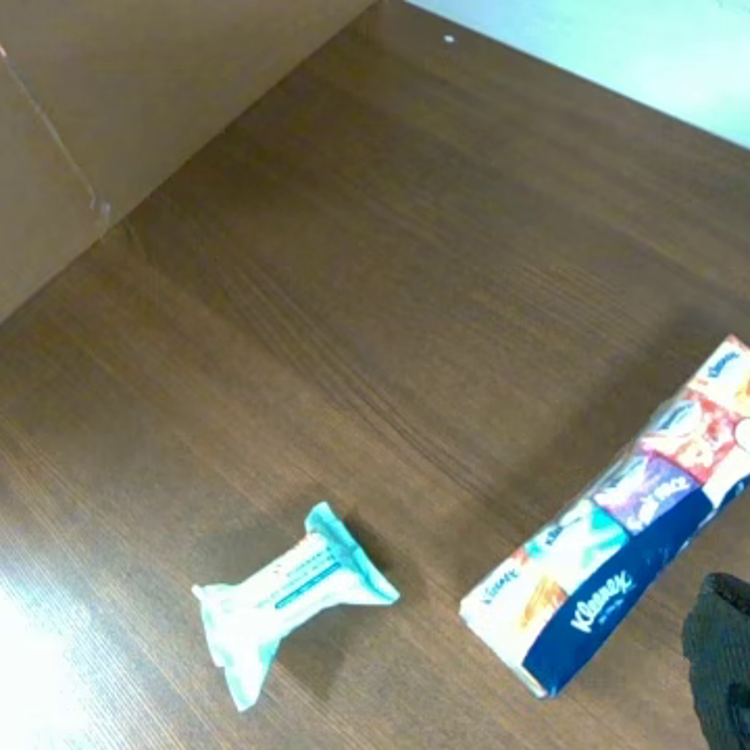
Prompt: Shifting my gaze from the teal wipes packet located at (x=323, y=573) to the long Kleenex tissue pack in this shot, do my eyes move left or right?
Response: right

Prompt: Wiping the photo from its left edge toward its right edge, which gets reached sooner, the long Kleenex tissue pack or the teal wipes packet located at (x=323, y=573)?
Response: the teal wipes packet

